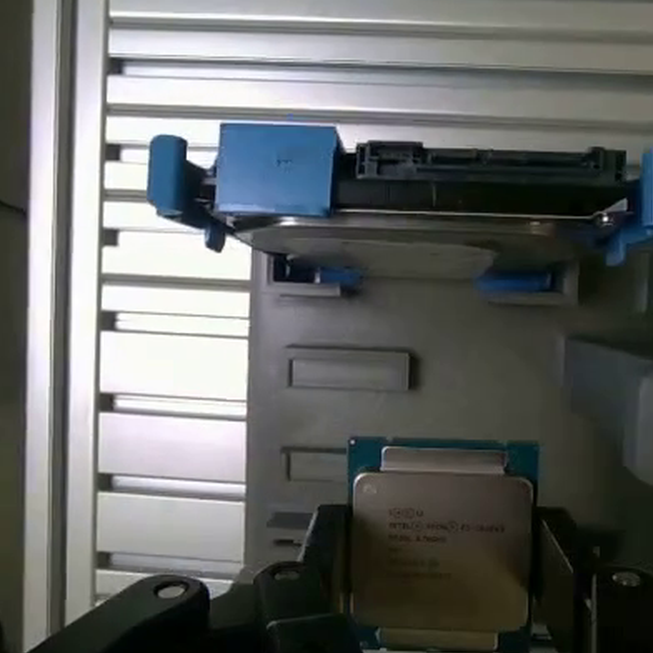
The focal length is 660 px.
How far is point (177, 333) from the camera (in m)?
0.315
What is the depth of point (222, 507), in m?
0.317
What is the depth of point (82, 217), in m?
0.313
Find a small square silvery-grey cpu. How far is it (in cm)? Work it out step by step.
Pixel: (440, 545)
Endpoints: (438, 630), (443, 474)
Size in the image = sqrt((443 - 438)**2 + (630 - 474)**2) = 156 px
Actual size ~ 3.3 cm
Depth = focal length * actual size / size in the image = 660 * 3.3 / 156 = 14.0 cm
